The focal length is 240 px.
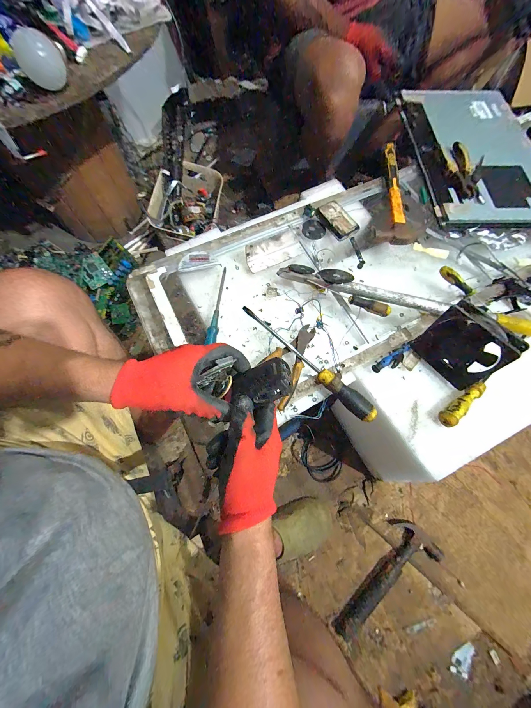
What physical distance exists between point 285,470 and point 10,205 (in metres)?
1.112

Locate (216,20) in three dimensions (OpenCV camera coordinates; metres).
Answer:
(-0.230, -1.579, 1.159)

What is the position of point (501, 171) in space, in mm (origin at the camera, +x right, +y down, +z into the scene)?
(623, -481, 645)

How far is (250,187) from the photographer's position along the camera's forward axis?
103.2 cm

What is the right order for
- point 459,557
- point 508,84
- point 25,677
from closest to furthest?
point 25,677 → point 459,557 → point 508,84

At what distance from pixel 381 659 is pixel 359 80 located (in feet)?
4.284

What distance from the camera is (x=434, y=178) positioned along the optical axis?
62.1cm

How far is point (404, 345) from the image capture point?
49.9cm

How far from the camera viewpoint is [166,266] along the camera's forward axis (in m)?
0.529

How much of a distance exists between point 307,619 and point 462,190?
2.986 ft

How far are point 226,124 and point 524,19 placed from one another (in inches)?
39.98

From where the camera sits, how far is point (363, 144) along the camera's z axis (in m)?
0.985

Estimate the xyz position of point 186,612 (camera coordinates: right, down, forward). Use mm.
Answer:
(-103, 337, 318)

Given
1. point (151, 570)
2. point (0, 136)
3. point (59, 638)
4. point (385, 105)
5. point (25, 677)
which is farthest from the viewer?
point (385, 105)

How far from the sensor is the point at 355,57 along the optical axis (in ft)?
1.710

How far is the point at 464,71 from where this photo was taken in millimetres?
788

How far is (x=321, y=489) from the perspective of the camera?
2.119 ft

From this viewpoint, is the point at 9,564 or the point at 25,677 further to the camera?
the point at 9,564

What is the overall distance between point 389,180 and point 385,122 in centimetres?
53.6

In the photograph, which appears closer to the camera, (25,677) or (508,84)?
(25,677)

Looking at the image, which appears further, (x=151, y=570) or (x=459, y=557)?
(x=459, y=557)

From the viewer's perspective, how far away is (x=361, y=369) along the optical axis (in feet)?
1.625

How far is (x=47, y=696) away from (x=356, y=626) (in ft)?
2.165
